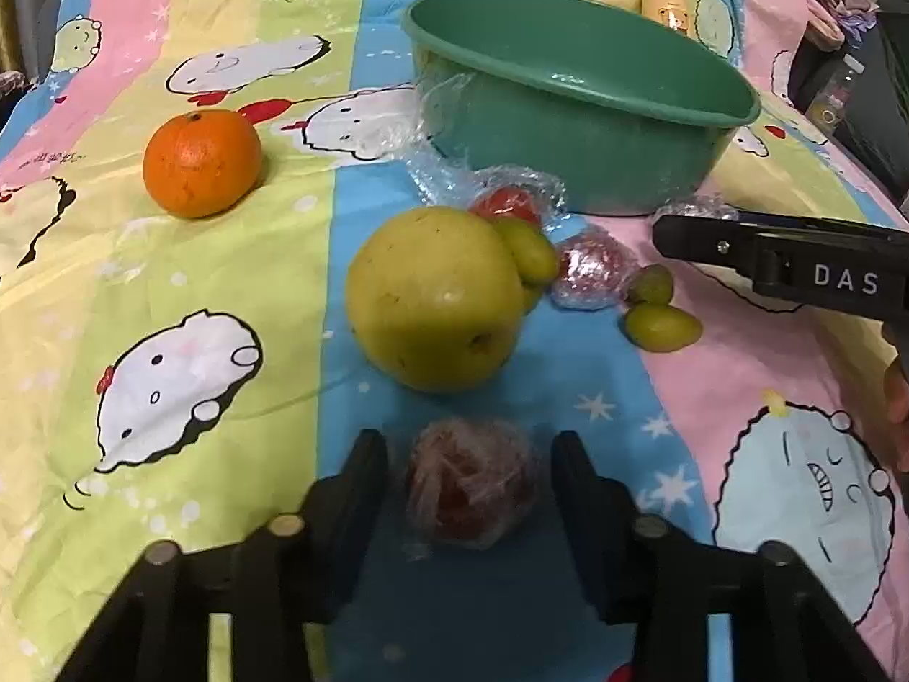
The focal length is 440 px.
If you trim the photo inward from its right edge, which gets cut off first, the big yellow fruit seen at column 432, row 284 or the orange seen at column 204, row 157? the big yellow fruit
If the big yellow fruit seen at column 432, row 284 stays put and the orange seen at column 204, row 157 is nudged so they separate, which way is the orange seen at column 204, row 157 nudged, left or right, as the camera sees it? left
